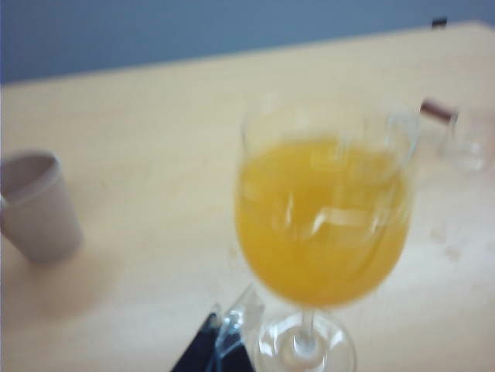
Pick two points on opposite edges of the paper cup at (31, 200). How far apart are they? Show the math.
Physical size ≈ 10.5 cm
Edges: (17, 154), (51, 262)
Size in the image = sqrt((51 - 17)^2 + (262 - 154)^2) = 113 px
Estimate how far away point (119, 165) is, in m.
0.451
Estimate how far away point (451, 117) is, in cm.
44.9
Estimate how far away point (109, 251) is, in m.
0.341
